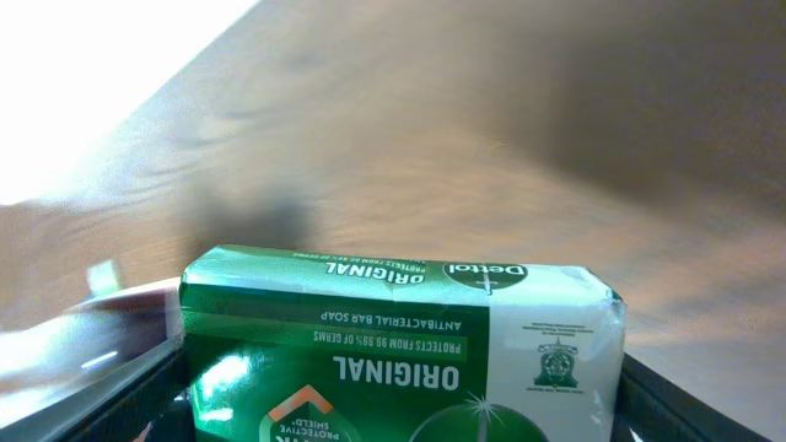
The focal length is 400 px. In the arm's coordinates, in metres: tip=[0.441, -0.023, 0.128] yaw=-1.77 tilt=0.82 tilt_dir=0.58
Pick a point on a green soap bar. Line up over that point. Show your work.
Green soap bar: pixel (405, 344)
Going straight down, the gripper lands at: (388, 365)
Error right in the image ≈ 0.017 m
Error up in the image ≈ 0.010 m
Image right, in the arm's axes = (cos(yaw), sin(yaw)) = (cos(-1.77), sin(-1.77)) = (-0.198, -0.980)
Image up, in the arm's axes = (-sin(yaw), cos(yaw)) = (0.980, -0.198)
Move = error right · image right + error up · image up = 0.017 · (-0.198, -0.980) + 0.010 · (0.980, -0.198) = (0.006, -0.019) m
Goal = tip + move = (0.441, -0.023) + (0.006, -0.019) = (0.447, -0.042) m
Length of the move = √(0.006² + (-0.019)²) = 0.01992 m
Already lined up (within 0.02 m)? 0.01992 < 0.02, so yes
